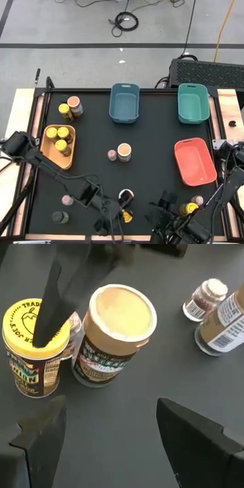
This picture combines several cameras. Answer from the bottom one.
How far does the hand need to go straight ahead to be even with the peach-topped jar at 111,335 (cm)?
7.1 cm.

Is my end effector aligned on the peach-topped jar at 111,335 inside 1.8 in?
Yes.

